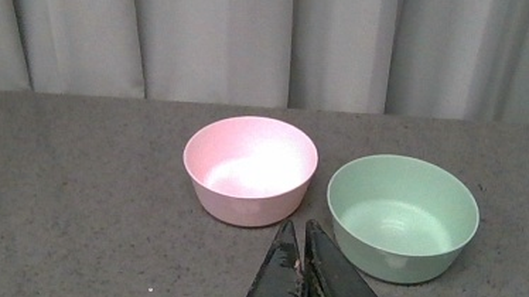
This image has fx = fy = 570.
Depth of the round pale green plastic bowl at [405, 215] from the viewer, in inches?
~19.5 inches.
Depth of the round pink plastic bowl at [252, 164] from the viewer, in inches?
~22.0 inches.
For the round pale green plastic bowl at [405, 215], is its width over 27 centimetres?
No.
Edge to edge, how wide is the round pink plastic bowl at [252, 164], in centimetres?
~11.4 centimetres.
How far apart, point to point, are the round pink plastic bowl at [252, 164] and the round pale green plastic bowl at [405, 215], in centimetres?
~15.2 centimetres.
